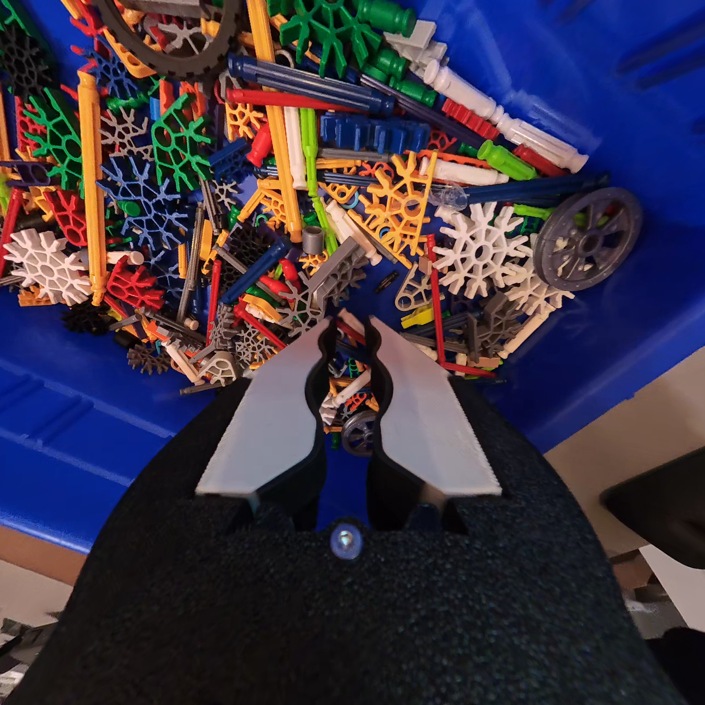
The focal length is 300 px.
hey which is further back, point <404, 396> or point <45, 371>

Point <45, 371>

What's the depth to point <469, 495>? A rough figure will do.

6 centimeters

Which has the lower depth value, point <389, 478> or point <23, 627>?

Point <389, 478>

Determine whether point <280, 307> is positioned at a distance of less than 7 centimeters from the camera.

No

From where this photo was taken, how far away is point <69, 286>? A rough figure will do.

15 centimeters

